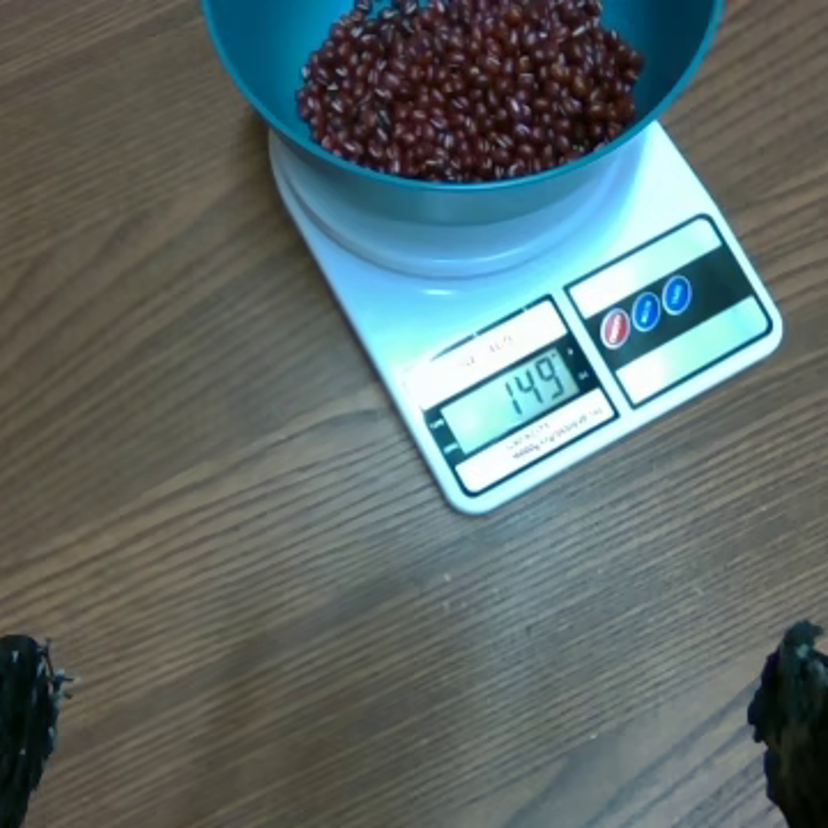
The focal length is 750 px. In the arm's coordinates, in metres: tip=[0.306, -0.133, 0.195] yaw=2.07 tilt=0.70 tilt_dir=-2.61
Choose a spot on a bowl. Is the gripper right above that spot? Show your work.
Bowl: pixel (461, 196)
Going straight down, the gripper lands at: (426, 625)
Offset right in the picture ≈ 0.010 m
Offset up in the picture ≈ 0.128 m
Picture right, in the arm's axes = (cos(yaw), sin(yaw)) = (cos(2.07), sin(2.07)) = (-0.479, 0.878)
Picture up, in the arm's axes = (-sin(yaw), cos(yaw)) = (-0.878, -0.479)
Move = offset right × picture right + offset up × picture up = 0.010 × (-0.479, 0.878) + 0.128 × (-0.878, -0.479) = (-0.117, -0.053) m
Goal = tip + move = (0.306, -0.133) + (-0.117, -0.053) = (0.189, -0.186) m
Length of the move = √((-0.117)² + (-0.053)²) = 0.128 m
Lined up (within 0.02 m)? 0.128 ≥ 0.02, so no
